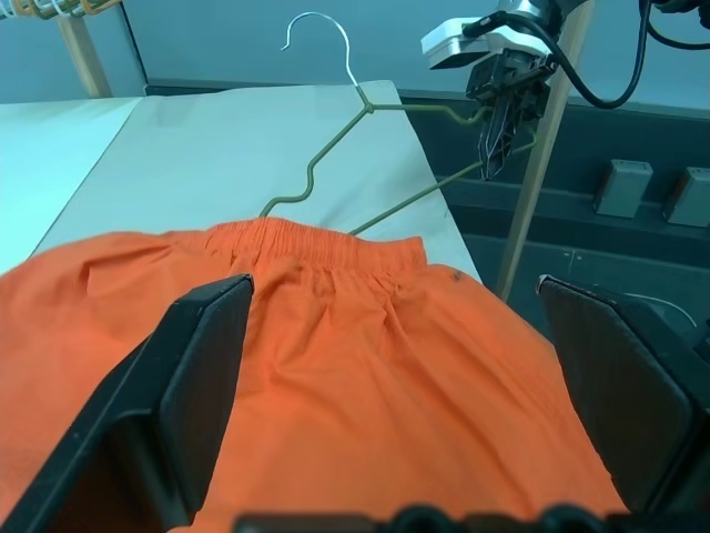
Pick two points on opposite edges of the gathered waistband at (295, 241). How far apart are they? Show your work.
True size: about 17.7 cm
Edge pixels: (206, 231), (425, 258)
Size in pixels = sqrt((425 - 206)^2 + (258 - 231)^2) = 221 px
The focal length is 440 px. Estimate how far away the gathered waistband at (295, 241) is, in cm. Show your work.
Distance from the camera = focal length * true size / size in pixels = 440 * 17.7 / 221 = 35.2 cm
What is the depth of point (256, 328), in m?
0.29
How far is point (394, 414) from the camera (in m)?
0.24
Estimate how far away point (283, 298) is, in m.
0.31
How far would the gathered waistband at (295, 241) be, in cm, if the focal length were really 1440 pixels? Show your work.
Distance from the camera = focal length * true size / size in pixels = 1440 * 17.7 / 221 = 115.3 cm
